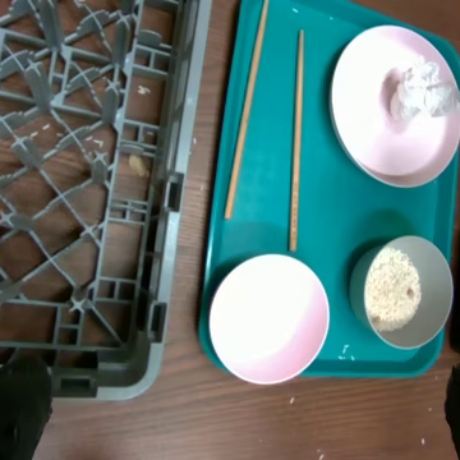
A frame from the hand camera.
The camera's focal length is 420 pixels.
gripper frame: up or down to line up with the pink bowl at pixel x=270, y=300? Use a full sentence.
In the gripper's own frame, pointing straight at the pink bowl at pixel x=270, y=300 requires the gripper to move down.
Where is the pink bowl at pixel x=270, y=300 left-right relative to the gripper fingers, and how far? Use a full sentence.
Measured left/right from the fingertips, the pink bowl at pixel x=270, y=300 sits 0.8 in to the right.
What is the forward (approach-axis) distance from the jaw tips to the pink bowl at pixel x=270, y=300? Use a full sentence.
Along the gripper's pointing direction, the pink bowl at pixel x=270, y=300 lies ahead of the fingertips by 10.6 in.
